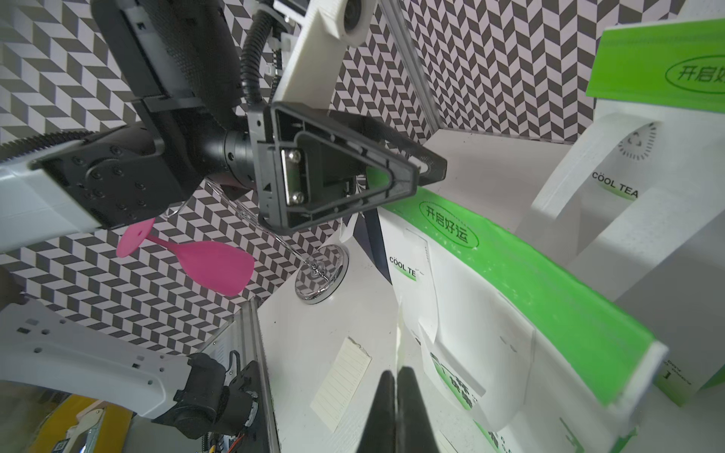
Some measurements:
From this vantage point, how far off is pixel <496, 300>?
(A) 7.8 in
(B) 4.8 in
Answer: B
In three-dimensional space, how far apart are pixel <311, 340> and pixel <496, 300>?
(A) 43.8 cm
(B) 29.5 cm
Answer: A
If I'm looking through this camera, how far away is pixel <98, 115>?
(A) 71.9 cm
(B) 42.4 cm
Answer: B
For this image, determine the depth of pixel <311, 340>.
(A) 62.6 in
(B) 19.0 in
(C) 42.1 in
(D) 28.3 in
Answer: B
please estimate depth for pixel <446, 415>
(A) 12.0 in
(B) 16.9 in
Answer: A
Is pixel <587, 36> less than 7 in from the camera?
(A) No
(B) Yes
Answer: A
